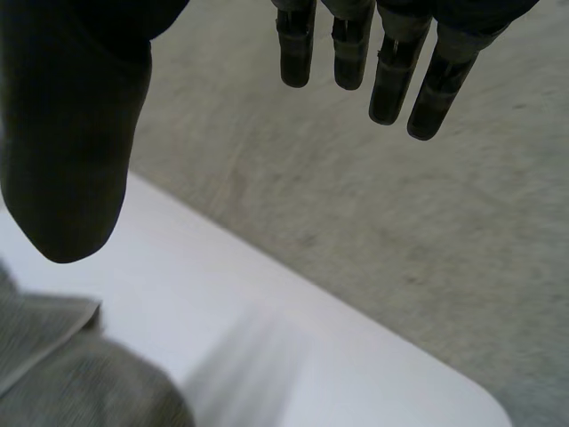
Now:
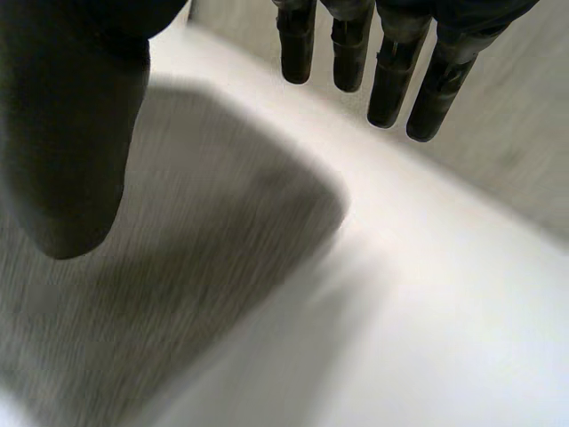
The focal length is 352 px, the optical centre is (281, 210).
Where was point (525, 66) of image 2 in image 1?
[309, 171]
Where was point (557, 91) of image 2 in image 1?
[331, 191]
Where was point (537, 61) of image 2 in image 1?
[316, 169]
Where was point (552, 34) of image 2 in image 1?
[322, 150]
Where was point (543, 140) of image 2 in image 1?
[328, 227]
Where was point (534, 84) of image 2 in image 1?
[317, 185]
